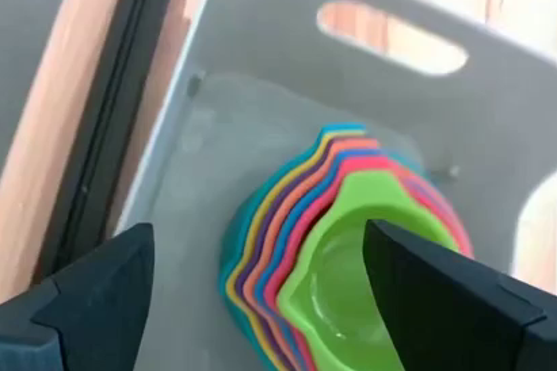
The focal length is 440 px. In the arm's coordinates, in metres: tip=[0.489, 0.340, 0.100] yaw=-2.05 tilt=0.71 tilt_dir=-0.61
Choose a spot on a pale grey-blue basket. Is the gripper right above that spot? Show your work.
Pale grey-blue basket: at (485, 92)
Going straight down, the gripper lands at: (241, 256)
Gap right in the image ≈ 0.098 m
Gap up in the image ≈ 0.065 m
Image right, in the arm's axes = (cos(yaw), sin(yaw)) = (cos(-2.05), sin(-2.05)) = (-0.461, -0.887)
Image up, in the arm's axes = (-sin(yaw), cos(yaw)) = (0.887, -0.461)
Move = gap right * image right + gap up * image up = 0.098 * (-0.461, -0.887) + 0.065 * (0.887, -0.461) = (0.012, -0.117) m
Goal = tip + move = (0.489, 0.340) + (0.012, -0.117) = (0.501, 0.223) m
Length of the move = sqrt(0.012^2 + (-0.117)^2) = 0.118 m
Lined up (within 0.02 m)? 0.118 >= 0.02, so no
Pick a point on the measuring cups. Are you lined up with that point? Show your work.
Measuring cups: at (343, 275)
Going straight down, the gripper lands at: (241, 256)
Gap right in the image ≈ 0.031 m
Gap up in the image ≈ -0.005 m
Image right, in the arm's axes = (cos(yaw), sin(yaw)) = (cos(-2.05), sin(-2.05)) = (-0.461, -0.887)
Image up, in the arm's axes = (-sin(yaw), cos(yaw)) = (0.887, -0.461)
Move = gap right * image right + gap up * image up = 0.031 * (-0.461, -0.887) + (-0.005) * (0.887, -0.461) = (-0.019, -0.025) m
Goal = tip + move = (0.489, 0.340) + (-0.019, -0.025) = (0.470, 0.315) m
Length of the move = sqrt((-0.019)^2 + (-0.025)^2) = 0.031 m
Lined up (within 0.02 m)? 0.031 >= 0.02, so no
